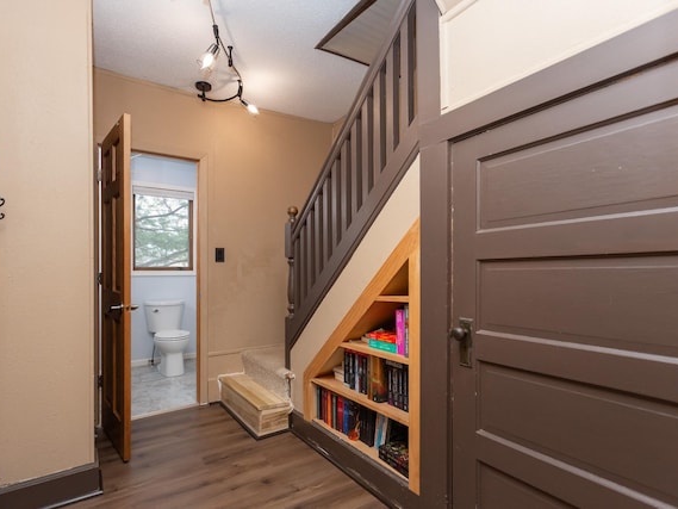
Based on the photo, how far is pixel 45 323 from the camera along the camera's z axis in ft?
5.98

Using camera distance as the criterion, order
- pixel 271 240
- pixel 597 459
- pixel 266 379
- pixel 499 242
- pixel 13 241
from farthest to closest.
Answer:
pixel 271 240, pixel 266 379, pixel 13 241, pixel 499 242, pixel 597 459

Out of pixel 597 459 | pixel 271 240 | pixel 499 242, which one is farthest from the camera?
pixel 271 240

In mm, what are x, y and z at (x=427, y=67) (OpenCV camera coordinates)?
(373, -794, 1615)

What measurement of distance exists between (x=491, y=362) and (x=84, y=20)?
8.16 feet

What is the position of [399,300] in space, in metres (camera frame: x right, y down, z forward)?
(0.30, 0.23, 1.87)

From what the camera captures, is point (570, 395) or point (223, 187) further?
point (223, 187)

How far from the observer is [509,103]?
1300 millimetres

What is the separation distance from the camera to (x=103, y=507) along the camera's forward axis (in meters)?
1.83

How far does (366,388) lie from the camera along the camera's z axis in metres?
2.19

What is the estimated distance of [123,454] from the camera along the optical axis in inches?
88.7

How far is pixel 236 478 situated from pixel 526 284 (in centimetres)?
185

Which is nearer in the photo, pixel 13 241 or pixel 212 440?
pixel 13 241

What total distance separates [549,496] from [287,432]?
186cm

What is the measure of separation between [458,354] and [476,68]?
1.09 meters

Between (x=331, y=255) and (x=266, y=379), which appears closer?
(x=331, y=255)

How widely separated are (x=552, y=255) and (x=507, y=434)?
65cm

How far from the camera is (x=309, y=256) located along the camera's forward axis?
8.45 feet

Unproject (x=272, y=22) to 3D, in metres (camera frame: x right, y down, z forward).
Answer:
(-0.40, -1.40, 2.27)

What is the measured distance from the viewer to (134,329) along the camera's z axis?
433 cm

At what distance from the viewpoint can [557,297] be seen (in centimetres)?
120

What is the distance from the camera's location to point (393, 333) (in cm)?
221

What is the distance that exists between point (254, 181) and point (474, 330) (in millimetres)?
2607
